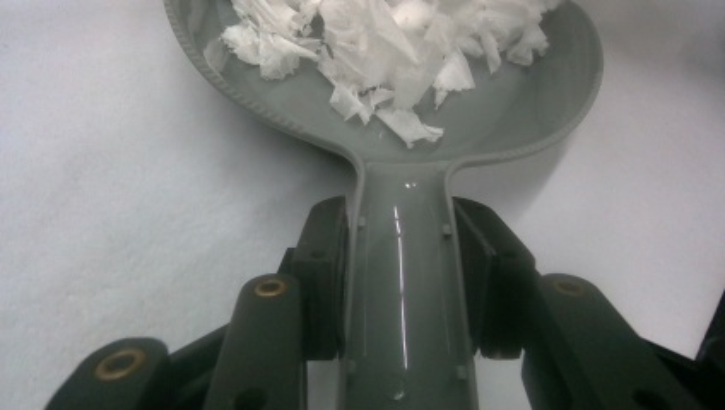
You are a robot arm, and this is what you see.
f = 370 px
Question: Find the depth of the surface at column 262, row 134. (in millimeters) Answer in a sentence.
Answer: The range from the camera to the surface at column 262, row 134 is 142 millimeters.

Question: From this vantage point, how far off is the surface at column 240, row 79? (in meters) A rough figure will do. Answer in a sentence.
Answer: The distance between the lens and the surface at column 240, row 79 is 0.15 meters.

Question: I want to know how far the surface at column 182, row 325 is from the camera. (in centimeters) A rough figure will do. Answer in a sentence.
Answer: Along the camera's viewing axis, the surface at column 182, row 325 is 11 centimeters out.

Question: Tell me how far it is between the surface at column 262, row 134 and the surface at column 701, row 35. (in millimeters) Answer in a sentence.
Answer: The direct distance between the surface at column 262, row 134 and the surface at column 701, row 35 works out to 277 millimeters.

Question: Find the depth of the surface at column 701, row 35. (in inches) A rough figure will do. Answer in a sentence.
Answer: Seen from the camera, the surface at column 701, row 35 lies at a depth of 9 inches.

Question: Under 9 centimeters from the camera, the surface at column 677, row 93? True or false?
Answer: false

